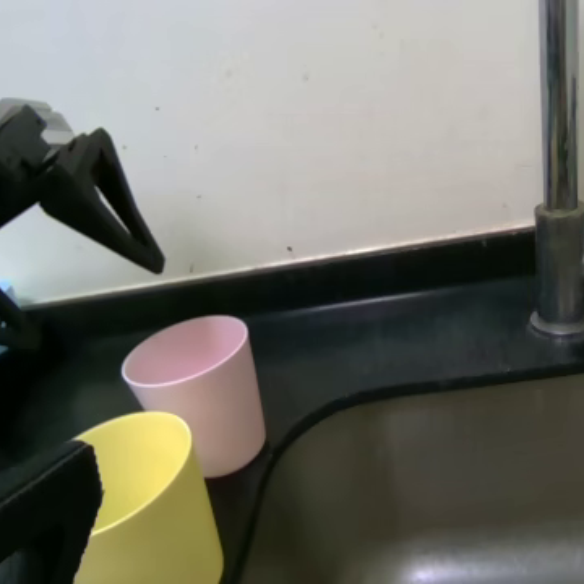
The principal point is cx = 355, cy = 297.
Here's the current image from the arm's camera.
hey, could you tell me where the chrome faucet is compared to the gripper's fingertips? i'd like x, y, z in inches, with the camera's axes being x right, y up, z backward.
=> (6.4, 2.5, -11.6)
